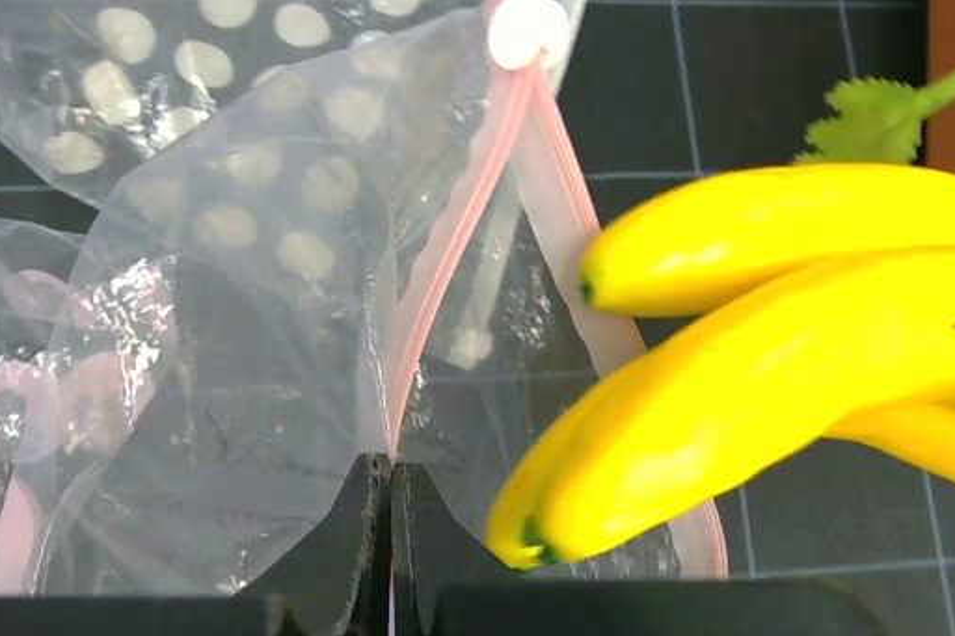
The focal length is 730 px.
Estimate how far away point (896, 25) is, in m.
0.430
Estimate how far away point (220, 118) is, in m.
0.366
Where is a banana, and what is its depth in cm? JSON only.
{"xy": [842, 337], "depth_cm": 14.3}
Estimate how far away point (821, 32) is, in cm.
42.4
